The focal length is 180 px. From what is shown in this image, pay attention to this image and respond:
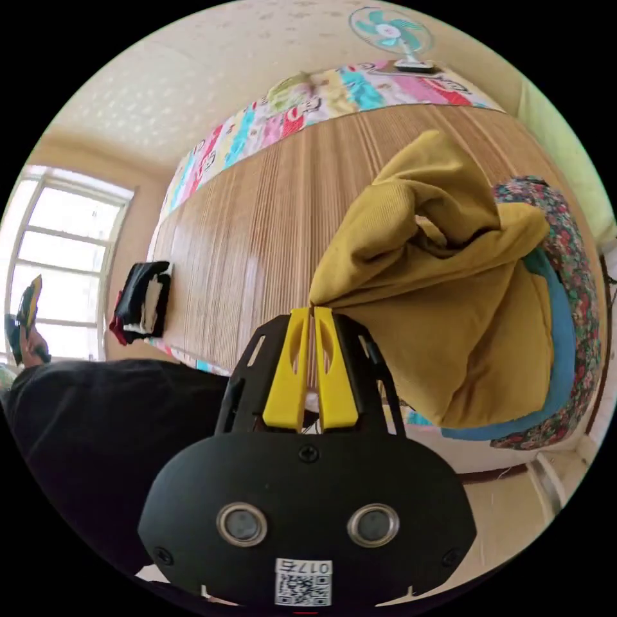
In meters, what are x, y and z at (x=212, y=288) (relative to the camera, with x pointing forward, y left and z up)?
(0.498, 0.289, 0.083)

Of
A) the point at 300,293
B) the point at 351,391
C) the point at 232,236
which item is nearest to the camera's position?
the point at 351,391

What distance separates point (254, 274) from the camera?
41.7 cm

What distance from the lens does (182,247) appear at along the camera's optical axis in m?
0.651

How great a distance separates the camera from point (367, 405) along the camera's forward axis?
2.50 inches

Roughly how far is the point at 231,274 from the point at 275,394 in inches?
18.08

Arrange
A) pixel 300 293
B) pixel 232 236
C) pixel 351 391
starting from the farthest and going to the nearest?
pixel 232 236 > pixel 300 293 > pixel 351 391

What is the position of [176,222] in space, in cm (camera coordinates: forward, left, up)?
(75.4, 72.0, 51.1)

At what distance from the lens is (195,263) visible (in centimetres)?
57.0

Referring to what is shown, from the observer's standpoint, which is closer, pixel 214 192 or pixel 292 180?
pixel 292 180

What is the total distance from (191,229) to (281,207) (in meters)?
0.504

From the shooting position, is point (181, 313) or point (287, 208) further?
point (181, 313)

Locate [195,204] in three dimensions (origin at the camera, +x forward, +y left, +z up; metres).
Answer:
(0.668, 0.541, 0.534)

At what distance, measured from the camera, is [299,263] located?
356 millimetres

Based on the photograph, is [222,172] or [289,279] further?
[222,172]

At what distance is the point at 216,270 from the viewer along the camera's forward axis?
498 millimetres

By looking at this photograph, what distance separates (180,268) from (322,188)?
64.4 centimetres

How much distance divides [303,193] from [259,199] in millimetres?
157

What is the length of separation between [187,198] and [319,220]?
0.920 m

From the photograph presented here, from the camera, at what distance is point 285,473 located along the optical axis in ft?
0.127

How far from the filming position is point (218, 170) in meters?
0.631

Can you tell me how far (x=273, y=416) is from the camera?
61mm

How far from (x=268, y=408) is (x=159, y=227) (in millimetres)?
1490
